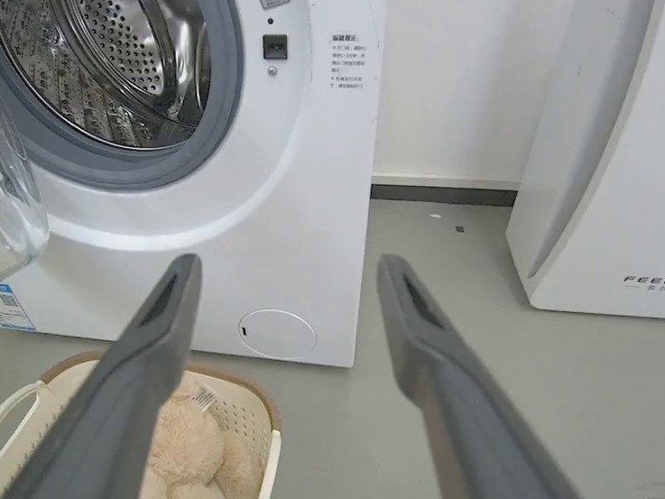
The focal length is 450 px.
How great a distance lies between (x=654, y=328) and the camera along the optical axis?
79.3 cm

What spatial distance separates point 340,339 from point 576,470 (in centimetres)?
34.1

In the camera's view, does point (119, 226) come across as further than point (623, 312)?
No

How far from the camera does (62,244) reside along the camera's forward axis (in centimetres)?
55.6

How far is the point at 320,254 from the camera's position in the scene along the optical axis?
534 mm

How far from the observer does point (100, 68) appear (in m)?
0.786

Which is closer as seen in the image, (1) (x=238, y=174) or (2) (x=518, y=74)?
(1) (x=238, y=174)

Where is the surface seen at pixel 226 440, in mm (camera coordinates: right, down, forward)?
(-132, 237, 542)

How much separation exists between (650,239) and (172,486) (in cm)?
71.4

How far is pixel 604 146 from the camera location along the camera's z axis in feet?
2.079

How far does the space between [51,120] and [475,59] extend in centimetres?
74.8

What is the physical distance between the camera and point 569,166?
670 millimetres

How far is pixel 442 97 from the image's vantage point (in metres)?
0.925

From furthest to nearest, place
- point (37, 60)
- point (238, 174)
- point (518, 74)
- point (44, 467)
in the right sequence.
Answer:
point (518, 74) → point (37, 60) → point (238, 174) → point (44, 467)

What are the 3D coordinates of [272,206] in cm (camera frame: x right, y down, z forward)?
(-6.7, -4.9, 49.3)

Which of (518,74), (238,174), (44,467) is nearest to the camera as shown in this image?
(44,467)

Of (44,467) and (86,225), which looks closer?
(44,467)

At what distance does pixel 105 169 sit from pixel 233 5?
0.255 meters

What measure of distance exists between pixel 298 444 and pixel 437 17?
0.770m

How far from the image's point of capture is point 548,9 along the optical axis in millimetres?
814

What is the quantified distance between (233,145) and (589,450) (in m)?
0.607

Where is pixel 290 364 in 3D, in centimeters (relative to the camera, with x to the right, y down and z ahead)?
(-6.9, 18.2, 70.9)

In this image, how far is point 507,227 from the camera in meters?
1.014
